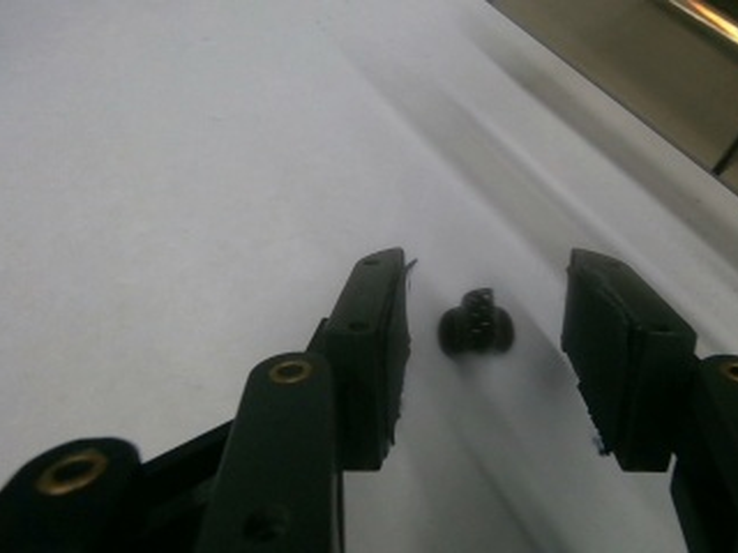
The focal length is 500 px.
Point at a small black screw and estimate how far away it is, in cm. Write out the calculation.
Pixel: (476, 323)
Opposite edges: (440, 324), (511, 319)
Span in pixels = sqrt((511 - 440)^2 + (324 - 319)^2) = 71 px
Actual span: about 1.7 cm
Distance from the camera = focal length * actual span / span in pixels = 500 * 1.7 / 71 = 12.0 cm
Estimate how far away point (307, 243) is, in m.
0.12
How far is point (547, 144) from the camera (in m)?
0.14
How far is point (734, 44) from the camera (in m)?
0.08
